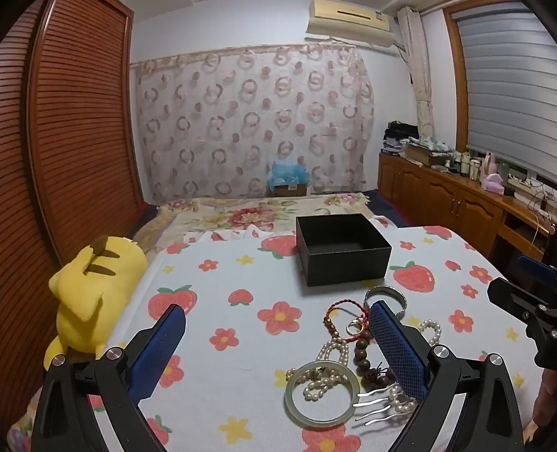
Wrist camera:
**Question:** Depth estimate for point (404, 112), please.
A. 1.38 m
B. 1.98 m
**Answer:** B. 1.98 m

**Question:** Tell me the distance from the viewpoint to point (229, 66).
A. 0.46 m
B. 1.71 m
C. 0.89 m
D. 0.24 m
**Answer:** B. 1.71 m

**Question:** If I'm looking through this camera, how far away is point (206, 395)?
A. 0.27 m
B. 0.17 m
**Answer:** B. 0.17 m

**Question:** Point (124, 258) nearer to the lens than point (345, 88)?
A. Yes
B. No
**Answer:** A. Yes

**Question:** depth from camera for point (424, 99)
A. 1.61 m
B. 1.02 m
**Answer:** A. 1.61 m

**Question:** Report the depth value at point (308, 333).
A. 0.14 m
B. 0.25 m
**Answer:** B. 0.25 m

